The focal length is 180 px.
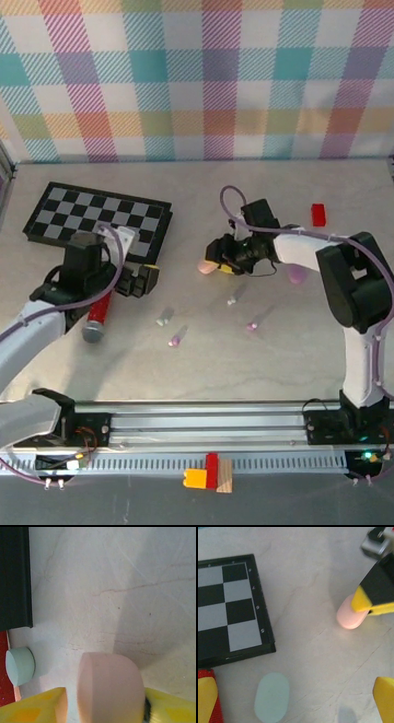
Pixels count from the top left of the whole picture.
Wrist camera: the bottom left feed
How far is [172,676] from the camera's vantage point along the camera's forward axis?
9.0cm

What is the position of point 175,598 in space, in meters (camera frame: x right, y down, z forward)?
(0.036, -0.012, 0.081)

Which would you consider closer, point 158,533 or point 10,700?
point 158,533

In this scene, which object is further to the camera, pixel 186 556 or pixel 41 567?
pixel 41 567

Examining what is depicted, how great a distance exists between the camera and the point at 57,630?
0.557 feet

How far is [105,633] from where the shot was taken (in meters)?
0.12

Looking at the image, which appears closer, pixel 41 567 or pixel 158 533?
pixel 158 533

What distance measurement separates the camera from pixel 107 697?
70 mm

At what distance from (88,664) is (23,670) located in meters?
0.17

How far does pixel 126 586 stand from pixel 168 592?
0.97 inches

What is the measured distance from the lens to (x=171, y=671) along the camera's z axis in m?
0.09

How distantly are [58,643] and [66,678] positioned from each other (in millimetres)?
36

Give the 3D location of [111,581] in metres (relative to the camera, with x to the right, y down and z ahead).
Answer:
(0.008, -0.026, 0.108)

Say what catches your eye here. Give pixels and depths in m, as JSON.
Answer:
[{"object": "close pink pebble-shaped plastic case", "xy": [110, 695], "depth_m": 0.070}]

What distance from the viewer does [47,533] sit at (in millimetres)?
147

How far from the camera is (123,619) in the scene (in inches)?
4.22

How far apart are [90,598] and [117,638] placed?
0.112 feet

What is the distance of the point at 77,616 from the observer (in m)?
0.14
